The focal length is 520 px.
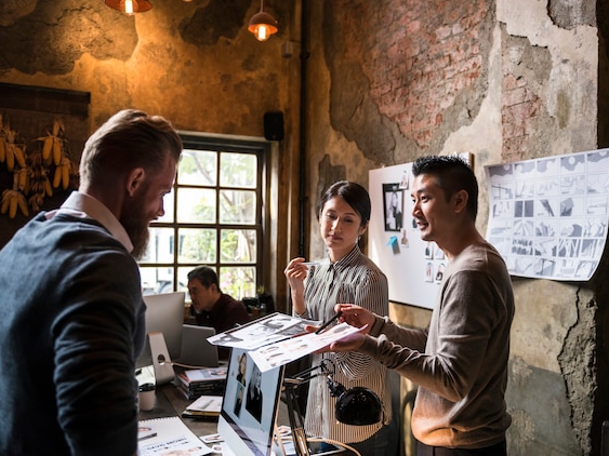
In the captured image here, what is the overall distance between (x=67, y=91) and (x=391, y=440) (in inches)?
134

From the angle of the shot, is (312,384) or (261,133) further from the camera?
(261,133)

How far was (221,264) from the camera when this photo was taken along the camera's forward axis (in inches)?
185

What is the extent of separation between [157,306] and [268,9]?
9.74 feet

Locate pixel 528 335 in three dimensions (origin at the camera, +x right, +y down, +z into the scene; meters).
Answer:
(1.01, 0.49, 2.35)

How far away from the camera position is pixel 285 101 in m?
4.72

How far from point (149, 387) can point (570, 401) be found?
1822 millimetres

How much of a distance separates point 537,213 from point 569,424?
89 cm

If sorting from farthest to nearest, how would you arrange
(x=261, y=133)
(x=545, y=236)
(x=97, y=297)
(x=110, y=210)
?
(x=261, y=133) → (x=545, y=236) → (x=110, y=210) → (x=97, y=297)

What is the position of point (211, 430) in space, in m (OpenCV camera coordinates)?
(-0.37, 0.80, 2.07)

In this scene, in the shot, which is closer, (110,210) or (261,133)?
(110,210)

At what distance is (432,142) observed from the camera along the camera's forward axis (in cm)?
307

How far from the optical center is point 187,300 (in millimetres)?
4473

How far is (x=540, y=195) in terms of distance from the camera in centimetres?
229

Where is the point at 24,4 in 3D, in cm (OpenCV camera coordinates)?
(-208, -166, 389)

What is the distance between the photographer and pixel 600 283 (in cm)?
206

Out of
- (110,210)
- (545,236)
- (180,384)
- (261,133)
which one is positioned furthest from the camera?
(261,133)

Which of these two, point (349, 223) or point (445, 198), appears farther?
point (349, 223)

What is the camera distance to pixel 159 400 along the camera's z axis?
251cm

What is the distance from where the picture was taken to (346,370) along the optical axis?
2.16 metres

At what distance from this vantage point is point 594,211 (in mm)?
2047

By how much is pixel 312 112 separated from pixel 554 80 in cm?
254

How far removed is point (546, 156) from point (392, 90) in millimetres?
1405
